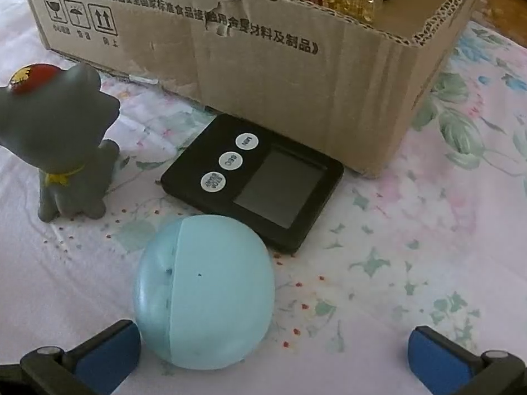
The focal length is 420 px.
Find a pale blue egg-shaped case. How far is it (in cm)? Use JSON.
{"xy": [203, 292], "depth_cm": 13.7}
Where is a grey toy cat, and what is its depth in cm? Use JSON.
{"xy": [66, 144], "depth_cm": 14.4}
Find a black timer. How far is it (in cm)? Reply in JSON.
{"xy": [256, 180], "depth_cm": 17.9}
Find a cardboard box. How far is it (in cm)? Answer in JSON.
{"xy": [289, 72], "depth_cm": 16.0}
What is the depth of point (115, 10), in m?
0.18
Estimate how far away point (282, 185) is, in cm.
17.9
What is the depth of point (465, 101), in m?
0.23
